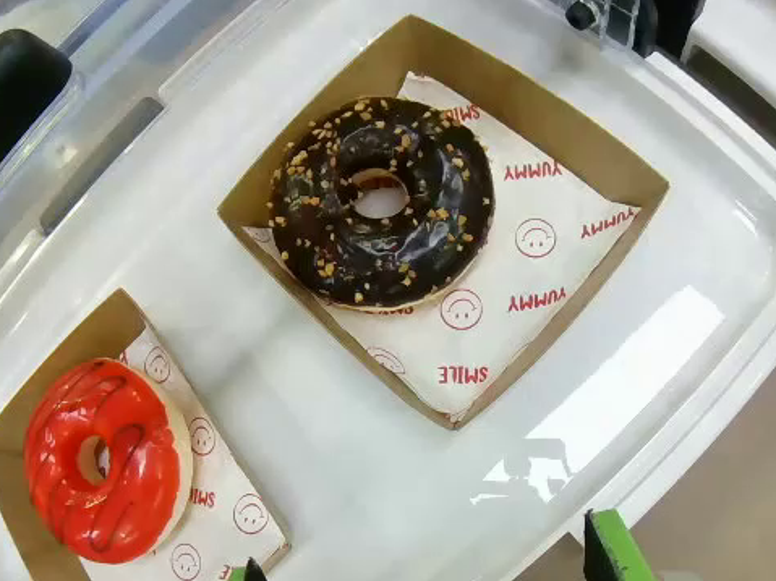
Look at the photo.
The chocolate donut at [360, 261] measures 9cm across.
